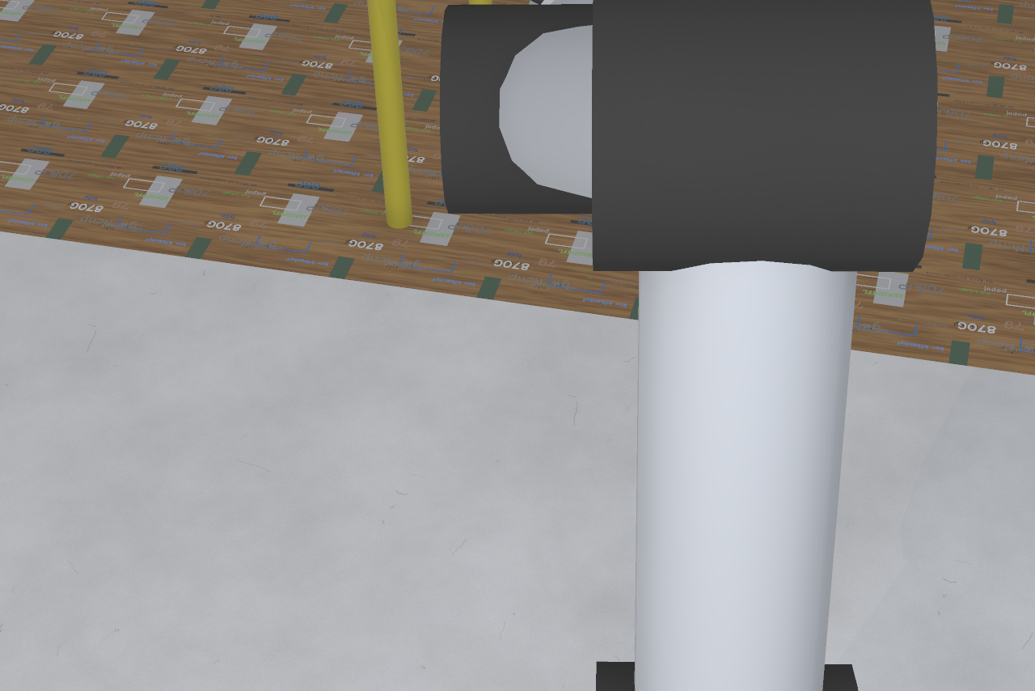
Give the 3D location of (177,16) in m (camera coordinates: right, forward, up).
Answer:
(-0.422, 2.561, 0.408)

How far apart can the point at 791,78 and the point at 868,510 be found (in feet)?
1.412

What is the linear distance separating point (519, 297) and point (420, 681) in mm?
1341

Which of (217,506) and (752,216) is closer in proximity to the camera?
(752,216)

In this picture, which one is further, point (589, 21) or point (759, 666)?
point (589, 21)

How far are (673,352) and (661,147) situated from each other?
68mm

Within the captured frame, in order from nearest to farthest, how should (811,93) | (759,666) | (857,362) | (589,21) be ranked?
1. (811,93)
2. (759,666)
3. (589,21)
4. (857,362)

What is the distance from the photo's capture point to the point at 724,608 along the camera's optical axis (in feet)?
1.819

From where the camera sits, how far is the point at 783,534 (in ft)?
1.776

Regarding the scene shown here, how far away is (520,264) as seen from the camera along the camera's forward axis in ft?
7.127

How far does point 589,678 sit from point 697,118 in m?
0.382

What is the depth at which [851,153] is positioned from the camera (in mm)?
465

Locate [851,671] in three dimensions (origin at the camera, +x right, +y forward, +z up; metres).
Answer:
(0.101, 0.622, -0.098)

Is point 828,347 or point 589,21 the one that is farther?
point 589,21

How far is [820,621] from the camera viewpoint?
1.886ft

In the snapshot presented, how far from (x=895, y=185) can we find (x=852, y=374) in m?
0.469

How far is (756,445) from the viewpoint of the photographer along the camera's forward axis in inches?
20.54

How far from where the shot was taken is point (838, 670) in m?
0.622

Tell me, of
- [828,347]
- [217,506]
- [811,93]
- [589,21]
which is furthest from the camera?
[217,506]

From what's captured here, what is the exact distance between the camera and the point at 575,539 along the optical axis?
0.858 metres

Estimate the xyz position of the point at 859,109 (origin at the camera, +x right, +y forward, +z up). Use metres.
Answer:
(0.077, 0.464, 0.053)

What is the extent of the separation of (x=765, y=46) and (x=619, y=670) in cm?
22.9

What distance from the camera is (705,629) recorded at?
56.0cm
